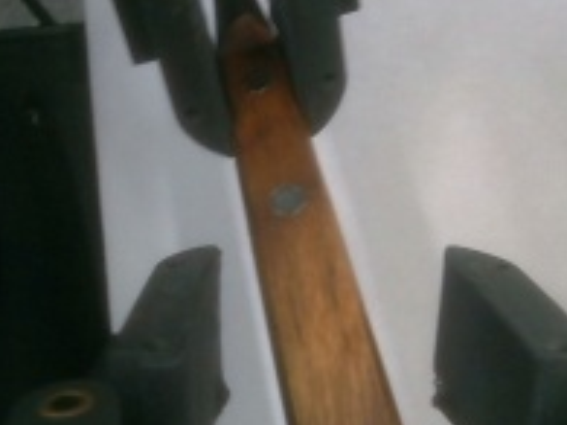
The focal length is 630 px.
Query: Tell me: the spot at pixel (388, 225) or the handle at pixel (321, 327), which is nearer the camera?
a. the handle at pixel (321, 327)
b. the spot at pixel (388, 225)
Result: a
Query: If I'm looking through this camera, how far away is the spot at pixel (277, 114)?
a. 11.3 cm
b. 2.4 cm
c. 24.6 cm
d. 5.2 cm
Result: a
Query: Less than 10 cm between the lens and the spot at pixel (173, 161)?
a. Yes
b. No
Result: b
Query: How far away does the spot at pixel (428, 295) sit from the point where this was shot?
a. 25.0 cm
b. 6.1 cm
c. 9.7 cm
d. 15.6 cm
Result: d
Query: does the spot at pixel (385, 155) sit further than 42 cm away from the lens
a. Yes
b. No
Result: b
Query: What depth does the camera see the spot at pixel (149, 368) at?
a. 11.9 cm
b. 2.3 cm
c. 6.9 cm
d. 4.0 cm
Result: c
